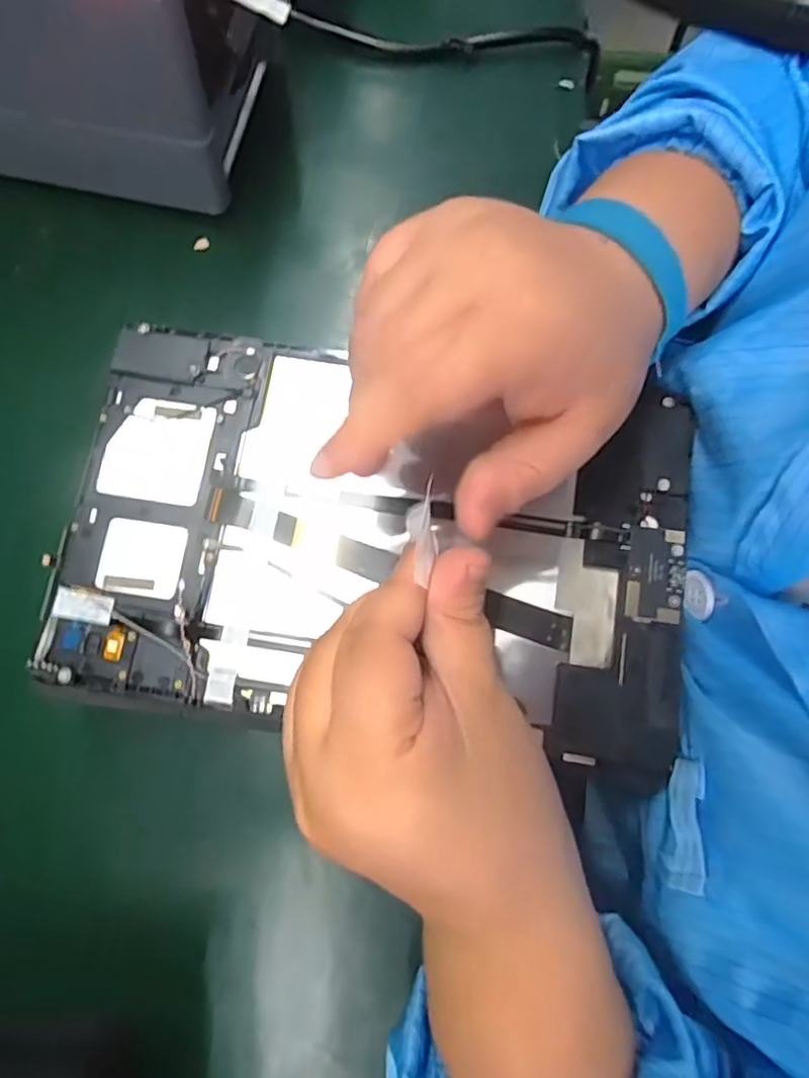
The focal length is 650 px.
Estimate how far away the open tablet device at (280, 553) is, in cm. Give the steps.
Edges: (41, 561), (680, 641)
Physical span: about 24.9 cm
Span in the image = sqrt((680 - 41)^2 + (641 - 561)^2) = 644 px
Depth = focal length * physical span / span in the image = 650 * 24.9 / 644 = 25.1 cm
